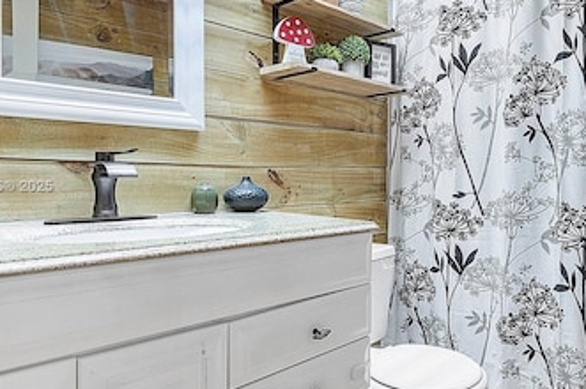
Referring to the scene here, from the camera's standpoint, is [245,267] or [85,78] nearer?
[245,267]

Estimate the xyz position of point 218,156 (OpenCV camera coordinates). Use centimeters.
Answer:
(-22, -13, 166)

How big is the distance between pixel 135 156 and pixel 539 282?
144 centimetres

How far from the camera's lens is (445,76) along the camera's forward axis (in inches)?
76.9

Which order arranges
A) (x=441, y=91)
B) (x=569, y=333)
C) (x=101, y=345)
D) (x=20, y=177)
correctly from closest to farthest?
(x=101, y=345) → (x=20, y=177) → (x=569, y=333) → (x=441, y=91)

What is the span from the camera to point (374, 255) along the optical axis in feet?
5.68

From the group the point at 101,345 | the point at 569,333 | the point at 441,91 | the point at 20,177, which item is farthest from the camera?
the point at 441,91

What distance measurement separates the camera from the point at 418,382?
1474 mm

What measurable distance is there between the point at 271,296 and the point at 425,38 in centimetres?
143

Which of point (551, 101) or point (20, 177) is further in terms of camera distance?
point (551, 101)

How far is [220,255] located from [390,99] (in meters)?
1.41

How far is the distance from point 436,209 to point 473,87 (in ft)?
1.76

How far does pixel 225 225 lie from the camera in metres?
1.37

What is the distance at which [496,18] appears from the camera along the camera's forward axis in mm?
1774

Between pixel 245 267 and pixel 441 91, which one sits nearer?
pixel 245 267

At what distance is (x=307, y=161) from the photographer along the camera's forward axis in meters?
1.89

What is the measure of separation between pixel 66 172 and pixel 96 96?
213 mm

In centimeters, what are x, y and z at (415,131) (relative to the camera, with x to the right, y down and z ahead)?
(55, -28, 207)

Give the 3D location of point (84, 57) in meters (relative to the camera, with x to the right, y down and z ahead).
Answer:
(-0.53, -0.36, 1.41)

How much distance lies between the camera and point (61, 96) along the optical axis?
1365 millimetres

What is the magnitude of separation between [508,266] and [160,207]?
1.26 metres

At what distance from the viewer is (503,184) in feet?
5.78

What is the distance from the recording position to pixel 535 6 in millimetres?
1649
